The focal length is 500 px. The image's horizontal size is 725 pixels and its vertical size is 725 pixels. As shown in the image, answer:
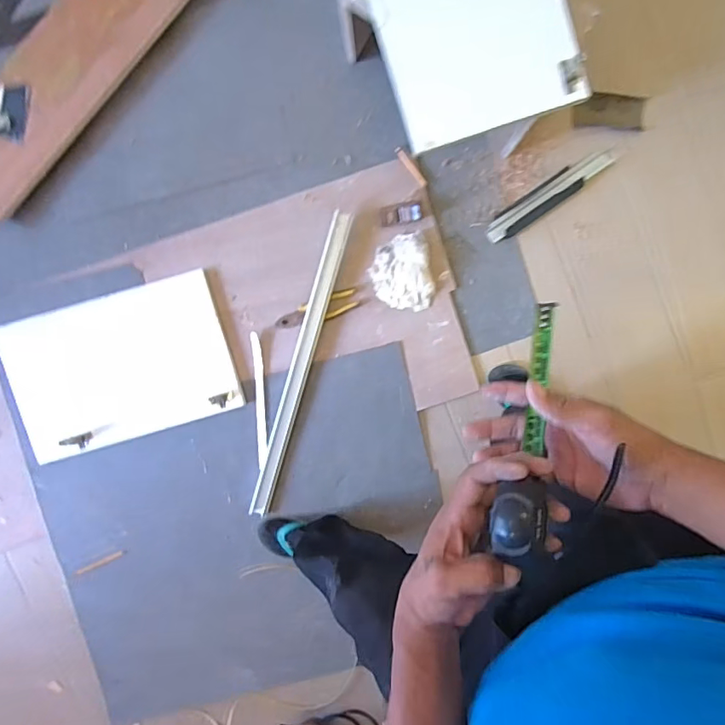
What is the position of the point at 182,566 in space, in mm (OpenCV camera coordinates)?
(-464, 532, 1308)

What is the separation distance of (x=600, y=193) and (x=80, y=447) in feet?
4.563

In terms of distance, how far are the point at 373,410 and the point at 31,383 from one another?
0.812 m

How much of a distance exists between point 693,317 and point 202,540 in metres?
1.367

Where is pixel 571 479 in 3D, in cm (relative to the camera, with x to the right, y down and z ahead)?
(18.7, 10.4, 43.4)

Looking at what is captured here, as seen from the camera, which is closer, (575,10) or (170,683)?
(575,10)

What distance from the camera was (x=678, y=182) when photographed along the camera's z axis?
1186 mm

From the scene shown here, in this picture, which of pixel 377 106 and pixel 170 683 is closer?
pixel 377 106

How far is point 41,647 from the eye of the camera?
1332 millimetres

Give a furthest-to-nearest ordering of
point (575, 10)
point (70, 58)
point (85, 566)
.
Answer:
point (85, 566), point (70, 58), point (575, 10)

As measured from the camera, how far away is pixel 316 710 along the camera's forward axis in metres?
1.292

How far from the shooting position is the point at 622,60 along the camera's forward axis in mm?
1162

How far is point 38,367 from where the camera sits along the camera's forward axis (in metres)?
1.209

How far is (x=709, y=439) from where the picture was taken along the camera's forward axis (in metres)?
1.215

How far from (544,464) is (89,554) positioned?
49.28 inches

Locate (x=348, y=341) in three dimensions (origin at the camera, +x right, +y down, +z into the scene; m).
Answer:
(-0.031, -0.051, 1.219)

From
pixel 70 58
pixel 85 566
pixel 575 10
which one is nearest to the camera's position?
pixel 575 10

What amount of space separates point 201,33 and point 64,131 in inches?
15.08

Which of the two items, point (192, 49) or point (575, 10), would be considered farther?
point (192, 49)

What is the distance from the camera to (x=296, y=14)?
1.126 m

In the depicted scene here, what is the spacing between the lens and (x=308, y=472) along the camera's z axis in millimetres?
1234

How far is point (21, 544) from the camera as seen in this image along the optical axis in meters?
1.260

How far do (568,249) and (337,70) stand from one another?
2.240ft
